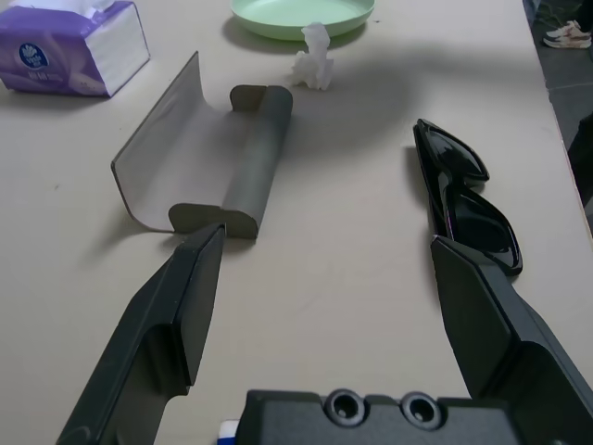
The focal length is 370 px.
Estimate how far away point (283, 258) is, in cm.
22.6
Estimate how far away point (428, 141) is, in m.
0.268
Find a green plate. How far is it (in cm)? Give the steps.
Location: (274, 25)
Edge pixels: (239, 20), (365, 20)
Size in pixels = 365 - 239 = 126 px
Physical size ≈ 15.3 cm
Distance from the camera = focal length · physical size / size in pixels = 370 · 15.3 / 126 = 44.9 cm
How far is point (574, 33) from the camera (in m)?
2.157
